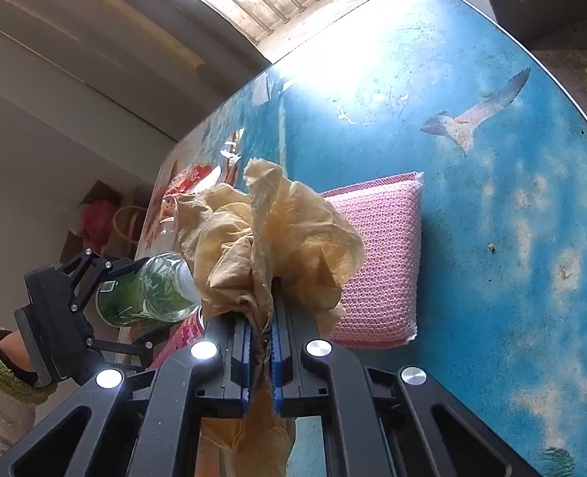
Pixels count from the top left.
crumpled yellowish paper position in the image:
column 261, row 245
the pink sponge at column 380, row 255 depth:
16 centimetres.
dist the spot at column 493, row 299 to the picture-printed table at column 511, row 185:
7 centimetres.
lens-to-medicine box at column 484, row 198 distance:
No medicine box in this image.
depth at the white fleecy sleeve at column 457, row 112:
Not in frame.
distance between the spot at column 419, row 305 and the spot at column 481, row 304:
4 centimetres.
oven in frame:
No.
